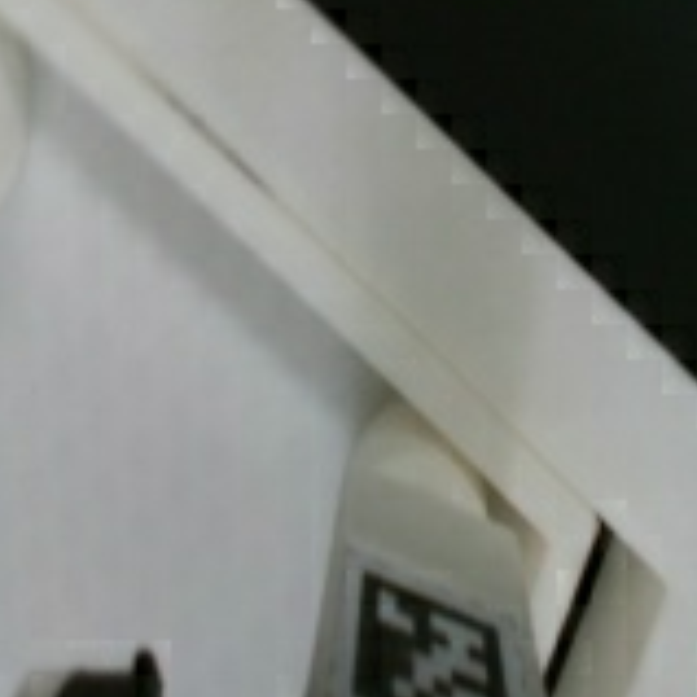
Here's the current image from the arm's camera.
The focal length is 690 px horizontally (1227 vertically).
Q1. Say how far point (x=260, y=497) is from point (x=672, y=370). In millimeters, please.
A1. Approximately 86 mm.

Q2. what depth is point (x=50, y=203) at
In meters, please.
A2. Depth: 0.15 m.

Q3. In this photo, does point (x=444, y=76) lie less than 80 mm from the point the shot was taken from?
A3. no

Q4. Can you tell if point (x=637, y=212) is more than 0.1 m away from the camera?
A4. yes

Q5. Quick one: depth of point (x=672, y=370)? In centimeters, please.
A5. Point (x=672, y=370) sits about 12 cm away.

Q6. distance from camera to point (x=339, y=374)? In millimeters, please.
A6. Its depth is about 151 mm.

